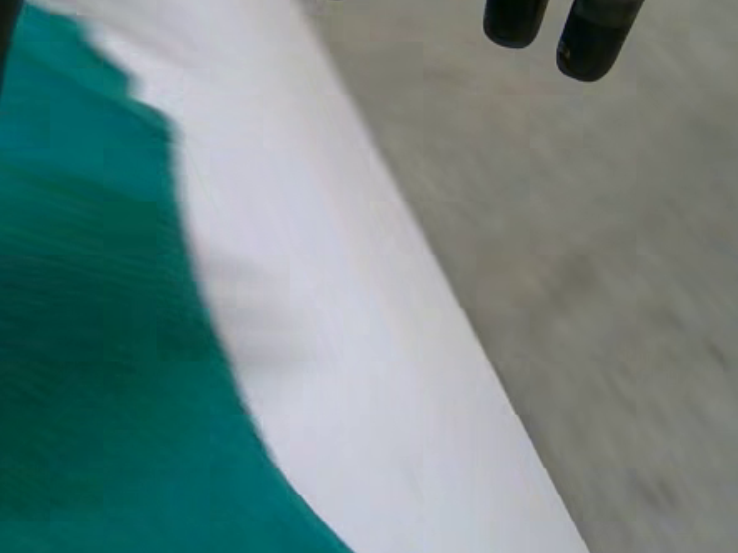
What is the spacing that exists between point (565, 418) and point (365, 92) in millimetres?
381

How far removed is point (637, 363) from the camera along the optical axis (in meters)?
0.567

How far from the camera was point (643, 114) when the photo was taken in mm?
577

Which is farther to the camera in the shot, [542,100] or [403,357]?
[542,100]

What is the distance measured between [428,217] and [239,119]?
0.261 meters

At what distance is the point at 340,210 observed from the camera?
524 millimetres

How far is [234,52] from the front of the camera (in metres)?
0.502

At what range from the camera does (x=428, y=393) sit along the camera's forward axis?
0.485 m

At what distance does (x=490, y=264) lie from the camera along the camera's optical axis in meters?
0.629

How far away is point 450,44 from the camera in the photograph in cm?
66.4

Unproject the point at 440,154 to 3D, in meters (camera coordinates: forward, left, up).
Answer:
(0.661, -0.071, 0.123)

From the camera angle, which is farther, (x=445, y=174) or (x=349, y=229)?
(x=445, y=174)

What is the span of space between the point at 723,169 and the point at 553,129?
5.54 inches

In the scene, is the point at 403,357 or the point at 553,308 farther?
the point at 553,308

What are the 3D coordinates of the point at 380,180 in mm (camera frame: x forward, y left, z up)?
(640, -11, 94)

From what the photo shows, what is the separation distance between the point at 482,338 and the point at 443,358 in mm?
98

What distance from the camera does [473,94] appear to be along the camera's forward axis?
64.8 centimetres

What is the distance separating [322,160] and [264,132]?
7.8 centimetres

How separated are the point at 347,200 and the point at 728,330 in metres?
0.315

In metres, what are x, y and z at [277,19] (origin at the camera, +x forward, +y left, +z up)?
(0.636, 0.092, 0.258)

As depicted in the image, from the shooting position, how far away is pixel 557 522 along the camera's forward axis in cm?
55.3
